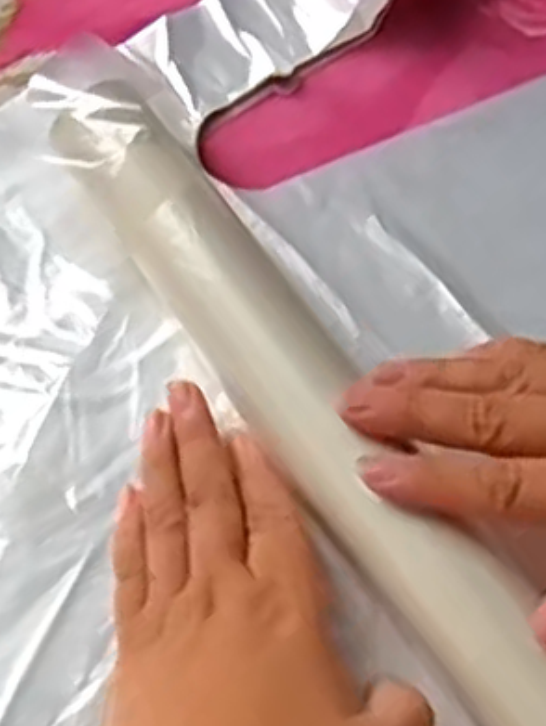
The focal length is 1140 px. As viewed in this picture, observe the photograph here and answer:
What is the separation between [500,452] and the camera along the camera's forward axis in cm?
35.0

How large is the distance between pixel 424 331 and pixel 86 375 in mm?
122

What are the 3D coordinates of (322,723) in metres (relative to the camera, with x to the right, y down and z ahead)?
(0.013, 0.095, 0.313)

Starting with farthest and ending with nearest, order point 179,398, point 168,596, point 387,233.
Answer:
point 387,233 → point 179,398 → point 168,596

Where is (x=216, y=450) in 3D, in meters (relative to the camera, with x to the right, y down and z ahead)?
(-0.019, 0.029, 0.384)

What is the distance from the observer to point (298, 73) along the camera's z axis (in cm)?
46.2

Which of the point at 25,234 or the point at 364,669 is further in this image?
the point at 25,234

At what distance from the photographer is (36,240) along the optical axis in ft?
1.40

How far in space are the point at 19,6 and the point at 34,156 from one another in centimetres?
8.1

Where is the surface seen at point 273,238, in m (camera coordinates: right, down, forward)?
(0.000, -0.047, 0.431)

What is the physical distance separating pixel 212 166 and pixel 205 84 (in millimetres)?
38

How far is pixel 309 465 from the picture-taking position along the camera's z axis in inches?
14.66

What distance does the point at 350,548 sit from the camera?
1.211 ft

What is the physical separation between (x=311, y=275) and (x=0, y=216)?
0.397 ft

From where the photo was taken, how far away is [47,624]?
1.221 ft

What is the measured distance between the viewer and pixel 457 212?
0.44 meters

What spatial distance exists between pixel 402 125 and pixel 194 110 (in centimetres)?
8.4

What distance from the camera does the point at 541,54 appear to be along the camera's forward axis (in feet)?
1.57

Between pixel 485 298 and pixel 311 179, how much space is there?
81 millimetres

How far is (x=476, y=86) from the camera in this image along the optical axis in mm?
471

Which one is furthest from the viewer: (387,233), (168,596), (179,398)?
(387,233)

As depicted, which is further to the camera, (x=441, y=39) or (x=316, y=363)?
(x=441, y=39)

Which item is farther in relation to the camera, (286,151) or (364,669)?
(286,151)
